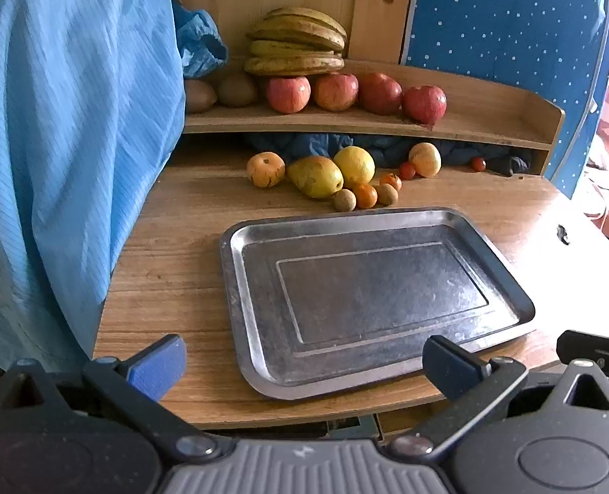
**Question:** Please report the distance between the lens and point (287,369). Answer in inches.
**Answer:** 10.9 in

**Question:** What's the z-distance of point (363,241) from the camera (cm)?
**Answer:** 40.4 cm

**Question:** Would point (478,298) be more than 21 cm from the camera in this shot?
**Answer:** yes

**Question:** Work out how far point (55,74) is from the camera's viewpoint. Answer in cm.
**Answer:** 22.9 cm

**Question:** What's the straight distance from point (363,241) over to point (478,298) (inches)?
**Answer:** 5.5 in

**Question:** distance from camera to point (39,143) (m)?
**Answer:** 0.247 m

